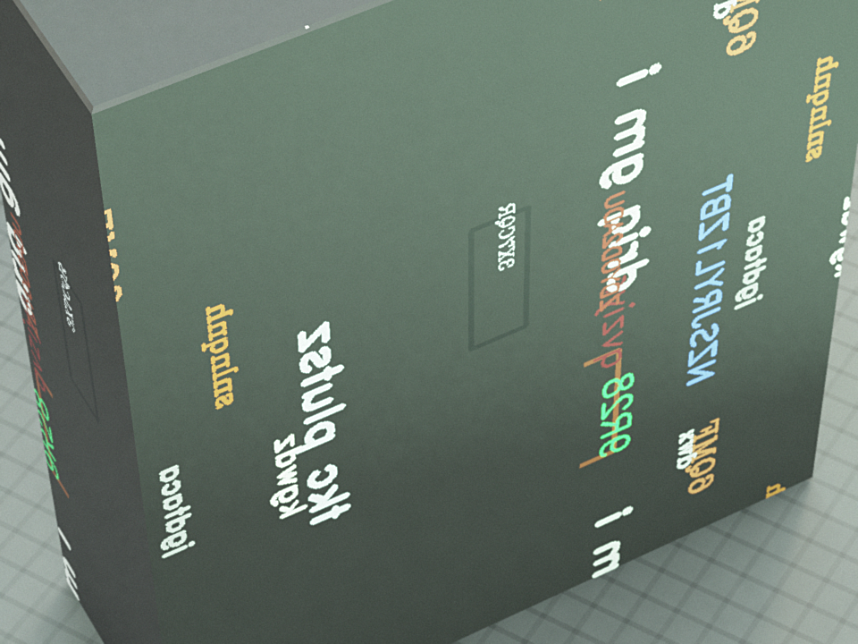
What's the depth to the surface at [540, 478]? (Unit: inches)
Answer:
25.3 in
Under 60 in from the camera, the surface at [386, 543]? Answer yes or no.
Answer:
yes
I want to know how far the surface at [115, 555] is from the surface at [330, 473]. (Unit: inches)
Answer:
2.1 in
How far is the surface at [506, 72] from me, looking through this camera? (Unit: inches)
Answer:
21.5 in
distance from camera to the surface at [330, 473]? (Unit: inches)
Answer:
23.7 in
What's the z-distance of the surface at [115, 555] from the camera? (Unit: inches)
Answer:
24.5 in
